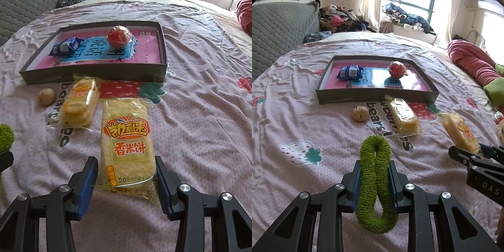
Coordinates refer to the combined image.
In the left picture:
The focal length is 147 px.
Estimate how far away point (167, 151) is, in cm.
15.8
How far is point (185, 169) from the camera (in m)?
0.144
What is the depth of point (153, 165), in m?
0.098
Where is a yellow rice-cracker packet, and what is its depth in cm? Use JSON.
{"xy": [126, 141], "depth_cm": 10.8}
